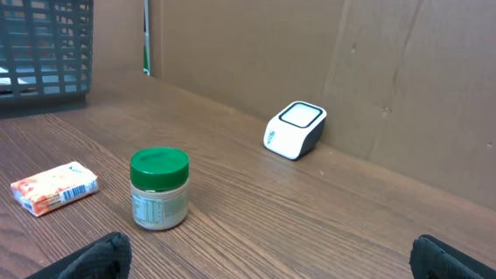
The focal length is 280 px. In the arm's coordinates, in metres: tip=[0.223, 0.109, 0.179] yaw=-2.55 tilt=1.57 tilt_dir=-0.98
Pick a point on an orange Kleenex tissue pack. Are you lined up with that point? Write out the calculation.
Orange Kleenex tissue pack: at (59, 185)
Going straight down, the gripper lands: below the image
Offset right in the image ≈ -0.252 m
Offset up in the image ≈ 0.226 m
Image right, in the arm's axes = (cos(yaw), sin(yaw)) = (cos(-2.55), sin(-2.55)) = (-0.830, -0.558)
Image up, in the arm's axes = (-sin(yaw), cos(yaw)) = (0.558, -0.830)
Move = offset right × image right + offset up × image up = -0.252 × (-0.830, -0.558) + 0.226 × (0.558, -0.830) = (0.335, -0.047) m
New position = tip + move = (0.223, 0.109) + (0.335, -0.047) = (0.558, 0.062) m
Distance to move = √(0.335² + (-0.047)²) = 0.338 m
Lined up (within 0.02 m)? 0.338 ≥ 0.02, so no
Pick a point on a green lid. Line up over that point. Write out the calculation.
Green lid: at (158, 163)
Going straight down, the gripper lands: below the image
Offset right in the image ≈ -0.123 m
Offset up in the image ≈ 0.218 m
Image right, in the arm's axes = (cos(yaw), sin(yaw)) = (cos(-2.55), sin(-2.55)) = (-0.830, -0.558)
Image up, in the arm's axes = (-sin(yaw), cos(yaw)) = (0.558, -0.830)
Move = offset right × image right + offset up × image up = -0.123 × (-0.830, -0.558) + 0.218 × (0.558, -0.830) = (0.224, -0.112) m
New position = tip + move = (0.223, 0.109) + (0.224, -0.112) = (0.447, -0.003) m
Distance to move = √(0.224² + (-0.112)²) = 0.250 m
Lined up to begin with (within 0.02 m)? 0.250 ≥ 0.02, so no
